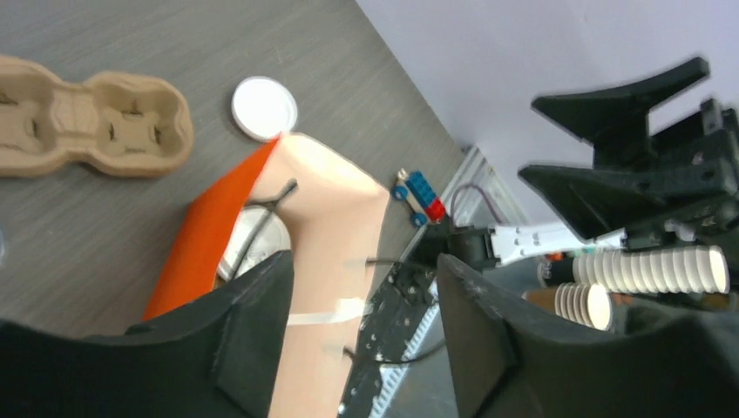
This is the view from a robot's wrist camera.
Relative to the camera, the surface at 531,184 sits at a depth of 29.1 cm.
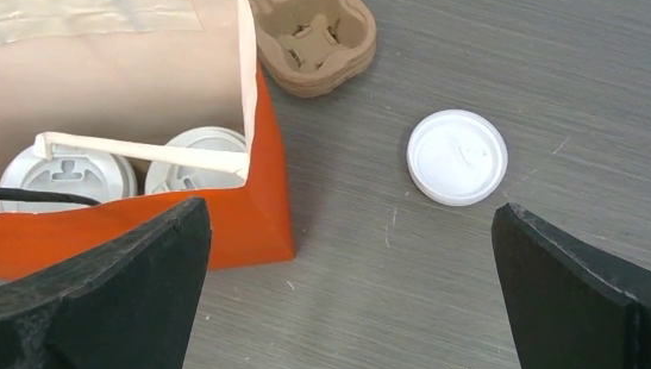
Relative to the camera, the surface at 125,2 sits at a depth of 27.3 cm.
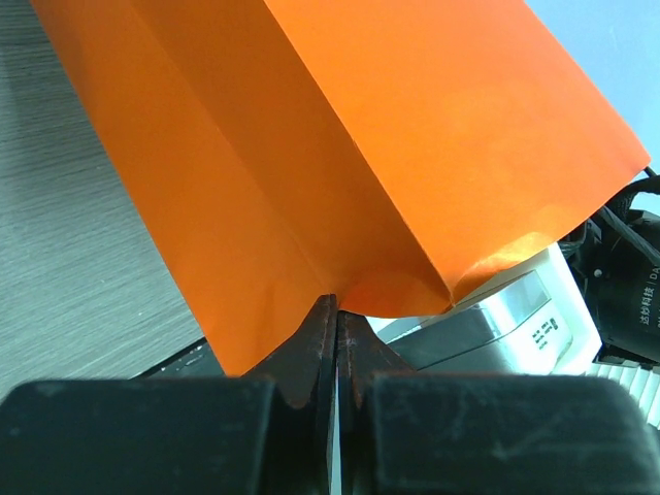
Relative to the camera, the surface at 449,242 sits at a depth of 11.9 cm.
